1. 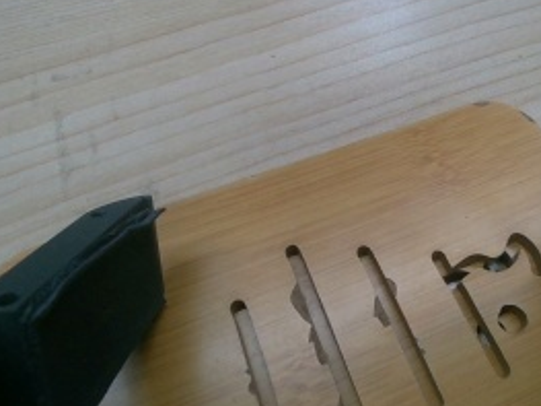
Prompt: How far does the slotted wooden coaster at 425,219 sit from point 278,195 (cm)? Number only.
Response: 3.7

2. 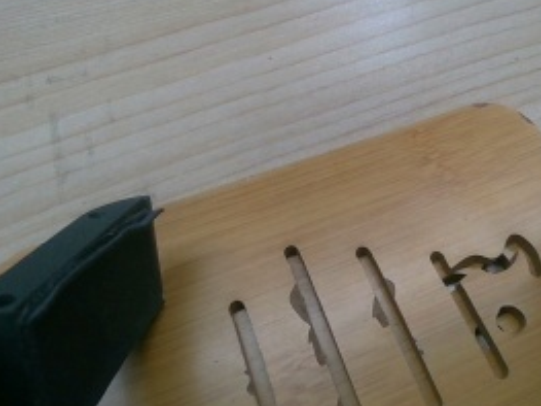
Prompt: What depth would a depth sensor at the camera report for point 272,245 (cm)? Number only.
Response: 10.7

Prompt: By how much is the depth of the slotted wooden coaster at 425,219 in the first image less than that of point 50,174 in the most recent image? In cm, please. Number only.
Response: 2.7

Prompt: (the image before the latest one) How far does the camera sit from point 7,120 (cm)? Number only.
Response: 14.4

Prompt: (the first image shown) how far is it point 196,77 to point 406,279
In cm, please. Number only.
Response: 9.1

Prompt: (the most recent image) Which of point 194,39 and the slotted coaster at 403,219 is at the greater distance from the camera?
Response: point 194,39

